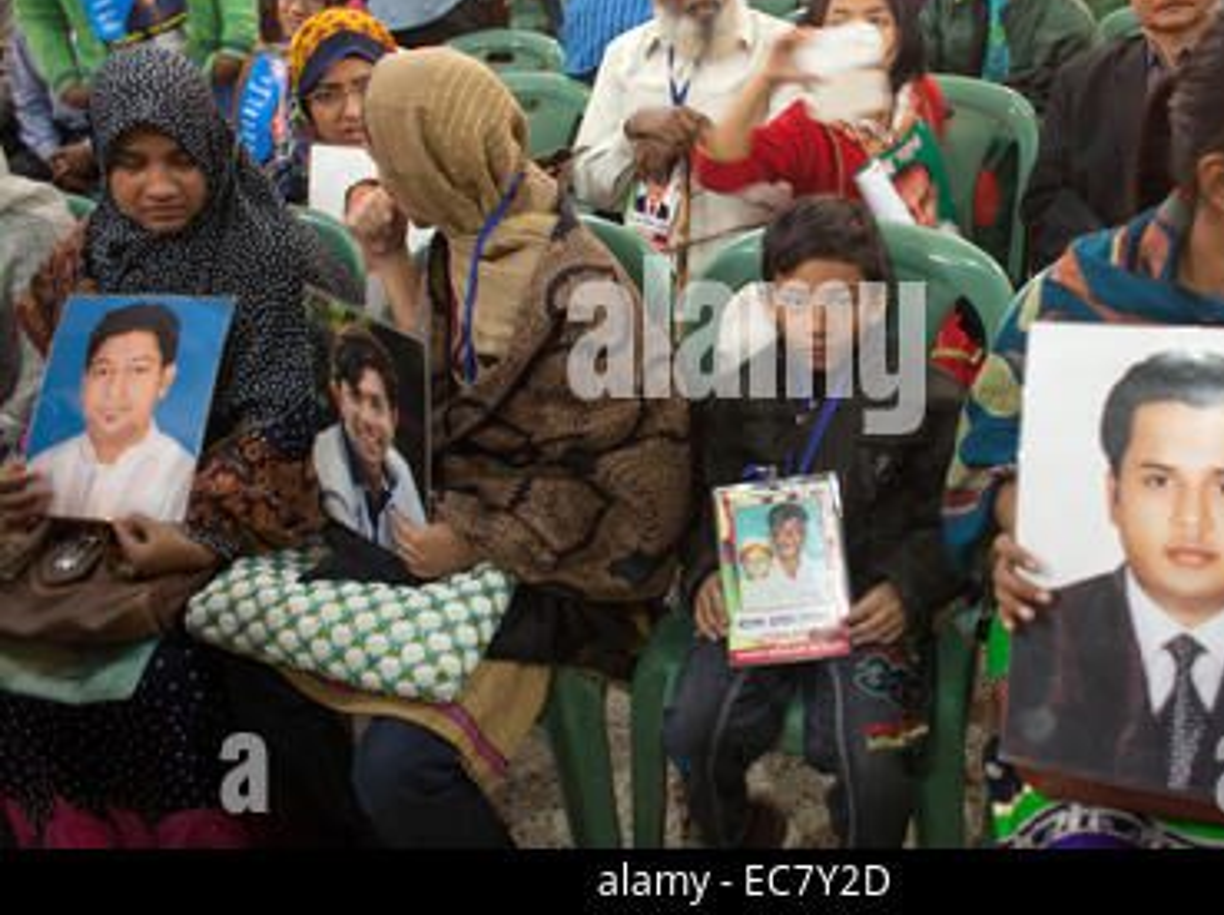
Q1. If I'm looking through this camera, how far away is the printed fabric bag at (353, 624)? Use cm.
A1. Approximately 212 centimetres.

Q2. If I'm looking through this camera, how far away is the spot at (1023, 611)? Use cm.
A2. Approximately 176 centimetres.

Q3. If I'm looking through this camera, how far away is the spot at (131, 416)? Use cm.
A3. Approximately 221 centimetres.

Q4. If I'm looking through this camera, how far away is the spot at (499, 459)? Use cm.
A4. Approximately 220 centimetres.

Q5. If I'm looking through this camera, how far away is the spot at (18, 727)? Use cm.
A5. Approximately 222 centimetres.

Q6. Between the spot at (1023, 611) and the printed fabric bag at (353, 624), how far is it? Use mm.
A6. Approximately 871 millimetres.

